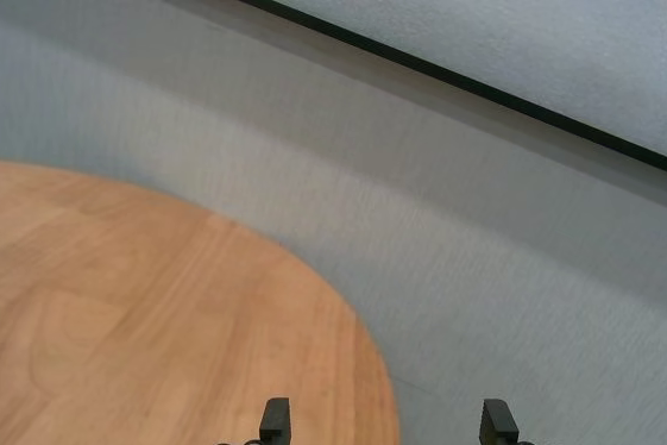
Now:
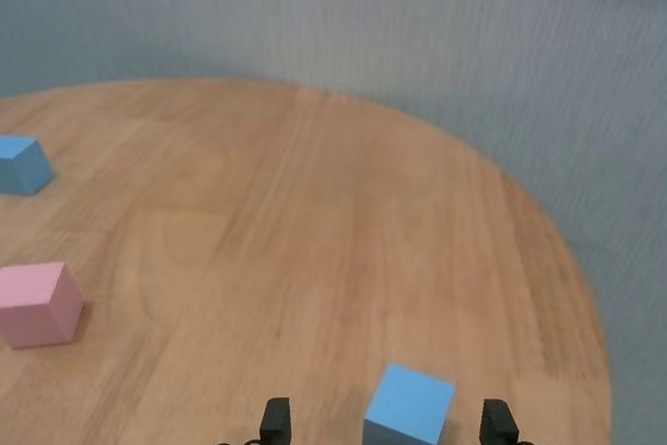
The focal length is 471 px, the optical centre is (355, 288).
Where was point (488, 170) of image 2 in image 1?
[346, 315]
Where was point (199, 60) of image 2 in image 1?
[129, 169]
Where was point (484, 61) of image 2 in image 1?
[359, 232]
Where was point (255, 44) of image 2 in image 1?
[182, 171]
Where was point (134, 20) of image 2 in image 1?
[80, 123]
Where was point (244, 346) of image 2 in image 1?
[115, 420]
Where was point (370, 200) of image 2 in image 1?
[248, 320]
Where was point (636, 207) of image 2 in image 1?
[457, 364]
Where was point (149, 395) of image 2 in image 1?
out of view
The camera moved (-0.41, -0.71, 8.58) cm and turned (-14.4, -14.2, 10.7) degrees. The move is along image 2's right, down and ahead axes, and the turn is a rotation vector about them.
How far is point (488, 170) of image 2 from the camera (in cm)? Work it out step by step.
Same point in image 1: (346, 315)
Lens distortion: small
Without the rotation = (346, 315) rotated by (14.4, 14.2, -10.7) degrees = (459, 185)
Parallax in x = 459 - 488 = -29 px
Pixels from centre = 459 - 355 = 104 px
Depth = (focal length × move right - pixels from centre × move ahead) / parallax = (471 × (-0.41) - 104 × 8.58) / (-29) = (-193.11 - 892.32) / (-29) = -1085.43 / (-29) = 37.4 cm
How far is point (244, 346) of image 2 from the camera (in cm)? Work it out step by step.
Same point in image 1: (115, 420)
Lens distortion: small
Without the rotation = (115, 420) rotated by (14.4, 14.2, -10.7) degrees = (269, 320)
Parallax in y = 320 - 346 = -26 px
Pixels from centre = 320 - 288 = 32 px
Depth = (focal length × move down - pixels from centre × move ahead) / parallax = (471 × (-0.71) - 32 × 8.58) / (-26) = (-334.41 - 274.56) / (-26) = -608.97 / (-26) = 23.4 cm
